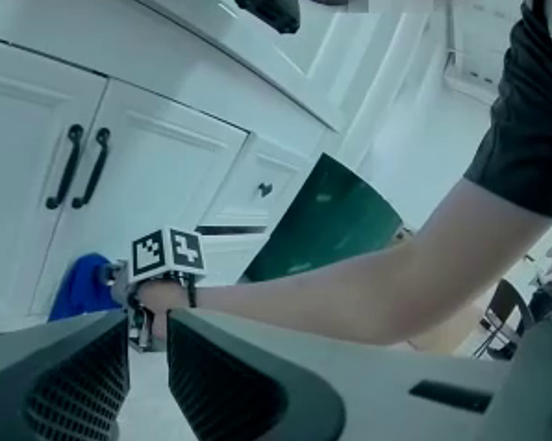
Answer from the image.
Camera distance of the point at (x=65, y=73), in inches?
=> Roughly 8.1 inches
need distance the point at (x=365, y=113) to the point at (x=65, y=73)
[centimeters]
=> Roughly 287.9 centimeters
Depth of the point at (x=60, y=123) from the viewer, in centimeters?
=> Roughly 23.3 centimeters
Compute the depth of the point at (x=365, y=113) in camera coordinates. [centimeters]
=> Roughly 273.1 centimeters
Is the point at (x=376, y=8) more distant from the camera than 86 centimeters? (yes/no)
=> Yes
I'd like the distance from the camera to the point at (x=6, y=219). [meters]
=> Roughly 0.240 meters
